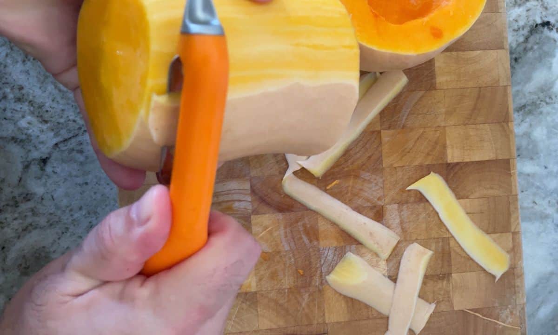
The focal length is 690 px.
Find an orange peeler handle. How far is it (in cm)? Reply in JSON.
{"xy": [195, 146], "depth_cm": 30.7}
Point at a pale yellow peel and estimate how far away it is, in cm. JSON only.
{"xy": [340, 212], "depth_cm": 46.7}
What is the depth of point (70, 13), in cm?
40.5
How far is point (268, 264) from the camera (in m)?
0.466
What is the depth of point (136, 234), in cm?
31.0
